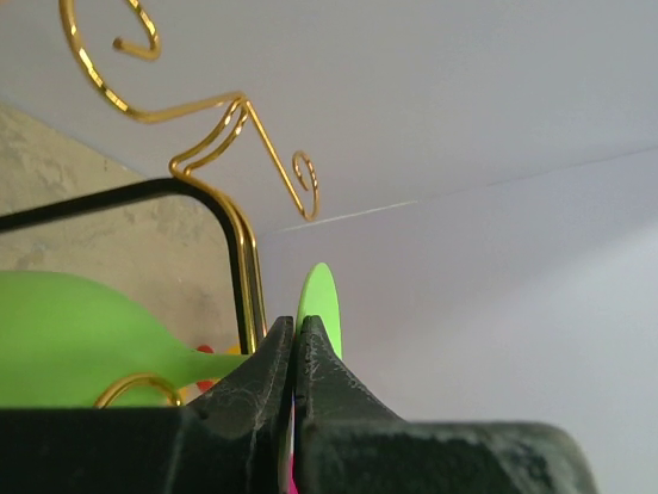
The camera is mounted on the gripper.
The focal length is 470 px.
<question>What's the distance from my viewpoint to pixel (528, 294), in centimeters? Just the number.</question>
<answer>88.2</answer>
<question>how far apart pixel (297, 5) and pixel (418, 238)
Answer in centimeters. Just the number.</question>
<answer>63.5</answer>
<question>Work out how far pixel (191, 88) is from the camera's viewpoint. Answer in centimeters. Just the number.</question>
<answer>50.1</answer>
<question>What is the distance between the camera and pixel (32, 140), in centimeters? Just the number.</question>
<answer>48.3</answer>
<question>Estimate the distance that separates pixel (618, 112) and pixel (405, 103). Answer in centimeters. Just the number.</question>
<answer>36.4</answer>
